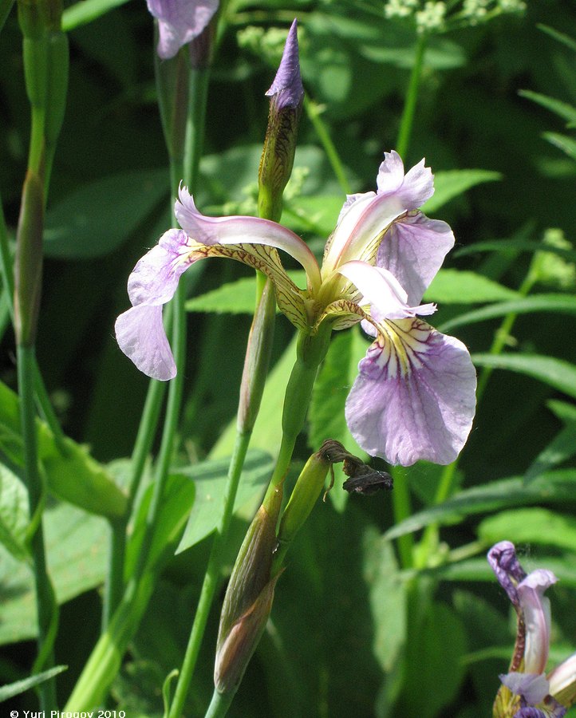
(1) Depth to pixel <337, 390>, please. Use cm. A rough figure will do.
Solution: 37 centimetres.
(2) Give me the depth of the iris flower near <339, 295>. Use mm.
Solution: About 282 millimetres.
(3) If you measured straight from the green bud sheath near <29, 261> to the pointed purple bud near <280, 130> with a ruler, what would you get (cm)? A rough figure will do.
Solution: They're about 8 centimetres apart.
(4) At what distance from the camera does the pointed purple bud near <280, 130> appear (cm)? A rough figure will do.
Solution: Somewhere near 28 centimetres.
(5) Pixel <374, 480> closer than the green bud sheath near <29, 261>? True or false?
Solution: true
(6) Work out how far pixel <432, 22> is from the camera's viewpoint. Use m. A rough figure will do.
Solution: Roughly 0.41 metres from the viewpoint.
